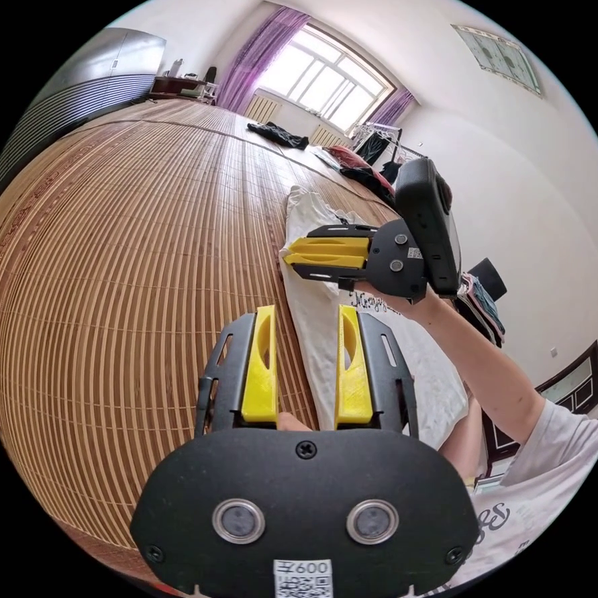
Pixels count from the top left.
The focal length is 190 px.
Relative to the camera, point 150,376 sits at a depth of 23.5 centimetres.
Relative to the camera, point 409,153 sits at a depth of 375.1 centimetres.
Relative to the camera, point 308,154 sits at a depth of 167.5 centimetres.
Relative to the camera, point 218,214 sits at a depth of 51.9 centimetres.
Relative to the camera, point 229,238 sits at a depth of 49.2 centimetres.
Relative to the camera, point 184,163 sits at a depth of 57.2 centimetres.
The estimated depth of point 223,303 from the camera is 38.0 centimetres.
